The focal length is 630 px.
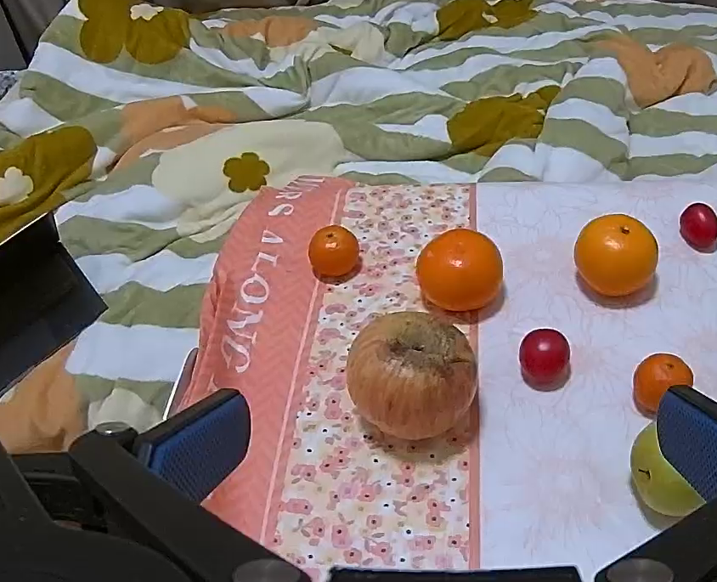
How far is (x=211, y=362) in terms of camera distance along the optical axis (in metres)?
0.391

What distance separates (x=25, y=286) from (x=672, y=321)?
80.6cm

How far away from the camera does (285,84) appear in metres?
1.080

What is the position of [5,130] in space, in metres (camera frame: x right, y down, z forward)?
(-0.664, -0.278, 1.018)

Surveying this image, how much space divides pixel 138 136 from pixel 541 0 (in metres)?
0.909

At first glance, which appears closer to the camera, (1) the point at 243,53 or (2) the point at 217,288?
(2) the point at 217,288

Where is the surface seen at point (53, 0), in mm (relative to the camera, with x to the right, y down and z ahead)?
(-868, -766, 1469)

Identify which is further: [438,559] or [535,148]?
[535,148]

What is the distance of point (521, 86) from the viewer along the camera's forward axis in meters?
1.004

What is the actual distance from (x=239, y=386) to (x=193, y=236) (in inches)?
19.62

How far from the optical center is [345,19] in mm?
1279

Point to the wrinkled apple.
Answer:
(411, 374)

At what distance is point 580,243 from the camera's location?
40.8cm

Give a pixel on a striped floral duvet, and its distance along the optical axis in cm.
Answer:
(371, 100), 102.6 cm

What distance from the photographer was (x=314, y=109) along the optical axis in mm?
1079

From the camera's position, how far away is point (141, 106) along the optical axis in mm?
1015

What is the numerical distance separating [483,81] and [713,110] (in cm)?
40.1

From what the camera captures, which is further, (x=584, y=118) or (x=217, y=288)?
(x=584, y=118)

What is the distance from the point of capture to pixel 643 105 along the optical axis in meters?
0.945
